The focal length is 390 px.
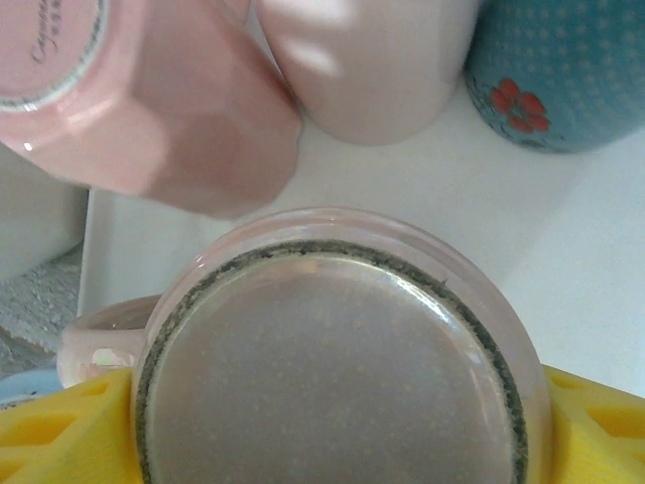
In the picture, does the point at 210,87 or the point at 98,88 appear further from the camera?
the point at 210,87

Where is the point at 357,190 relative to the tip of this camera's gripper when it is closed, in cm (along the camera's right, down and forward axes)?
(1.5, -6.0, 9.5)

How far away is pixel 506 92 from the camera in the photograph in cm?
14.5

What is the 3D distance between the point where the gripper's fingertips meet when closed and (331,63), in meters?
0.09

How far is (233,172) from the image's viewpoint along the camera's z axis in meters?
0.15

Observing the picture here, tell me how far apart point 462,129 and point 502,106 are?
1.04 inches

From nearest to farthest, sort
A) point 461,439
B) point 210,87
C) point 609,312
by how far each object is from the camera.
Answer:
point 461,439 < point 210,87 < point 609,312

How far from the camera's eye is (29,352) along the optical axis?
0.22m

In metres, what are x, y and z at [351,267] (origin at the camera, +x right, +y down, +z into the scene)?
(0.005, 0.005, 0.071)

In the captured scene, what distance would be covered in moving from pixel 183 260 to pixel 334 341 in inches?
5.91

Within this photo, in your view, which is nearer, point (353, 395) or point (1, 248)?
point (353, 395)

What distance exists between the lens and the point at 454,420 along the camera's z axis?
0.229ft

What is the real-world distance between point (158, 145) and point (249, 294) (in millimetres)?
56

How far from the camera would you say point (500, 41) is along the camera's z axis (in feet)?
0.43

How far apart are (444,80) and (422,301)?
0.358ft

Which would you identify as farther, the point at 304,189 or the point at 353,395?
the point at 304,189

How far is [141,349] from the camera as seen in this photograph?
81 millimetres

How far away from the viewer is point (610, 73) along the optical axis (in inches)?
4.31

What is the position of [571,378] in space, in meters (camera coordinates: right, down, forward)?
(0.053, 0.029, 0.083)

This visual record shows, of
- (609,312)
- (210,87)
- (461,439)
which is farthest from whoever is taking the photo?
(609,312)

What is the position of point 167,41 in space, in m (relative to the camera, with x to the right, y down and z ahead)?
(-0.038, -0.049, 0.095)

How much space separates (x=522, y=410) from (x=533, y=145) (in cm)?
13.3

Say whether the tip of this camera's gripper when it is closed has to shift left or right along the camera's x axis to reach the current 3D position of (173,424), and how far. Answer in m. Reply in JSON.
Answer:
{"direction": "left", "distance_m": 0.031}

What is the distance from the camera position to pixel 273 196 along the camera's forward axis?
193mm

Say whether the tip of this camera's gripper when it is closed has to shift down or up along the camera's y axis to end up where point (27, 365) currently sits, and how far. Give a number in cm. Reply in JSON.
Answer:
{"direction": "down", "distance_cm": 3.5}

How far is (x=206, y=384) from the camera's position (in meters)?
0.08
